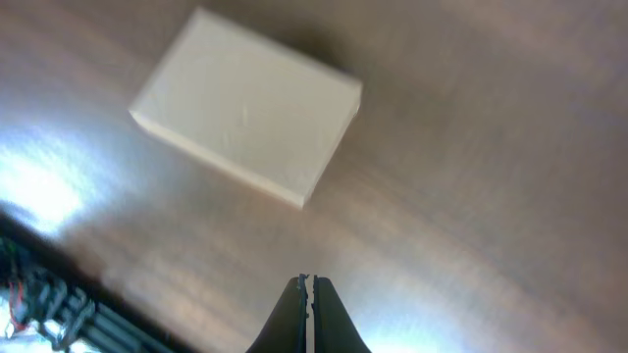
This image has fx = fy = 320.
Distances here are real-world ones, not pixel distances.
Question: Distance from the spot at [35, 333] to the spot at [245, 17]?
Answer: ~52.6cm.

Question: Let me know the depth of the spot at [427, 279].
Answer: ~42.1cm.

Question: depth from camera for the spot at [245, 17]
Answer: ~44.1cm.

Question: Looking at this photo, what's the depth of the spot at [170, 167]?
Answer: ~44.7cm.

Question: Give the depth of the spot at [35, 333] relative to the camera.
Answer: ~43.6cm.

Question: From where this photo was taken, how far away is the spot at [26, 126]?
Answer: ~46.3cm.

